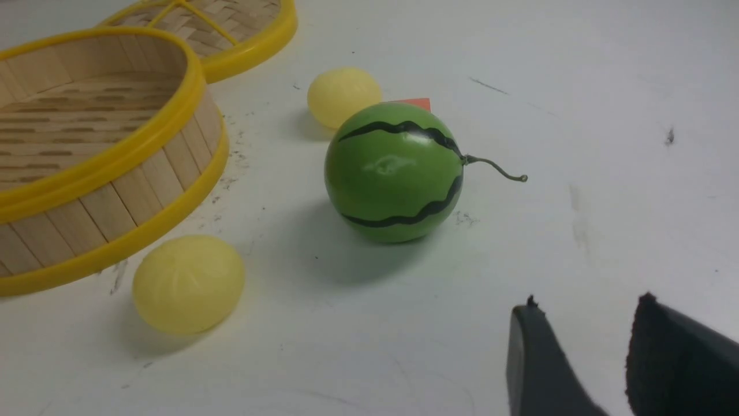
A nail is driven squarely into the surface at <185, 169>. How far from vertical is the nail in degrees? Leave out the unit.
87
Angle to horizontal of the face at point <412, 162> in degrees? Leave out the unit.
52
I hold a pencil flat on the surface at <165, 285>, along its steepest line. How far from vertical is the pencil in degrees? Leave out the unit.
60
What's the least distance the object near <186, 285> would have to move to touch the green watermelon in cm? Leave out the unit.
5.5
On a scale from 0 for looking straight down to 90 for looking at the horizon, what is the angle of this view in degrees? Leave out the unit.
48
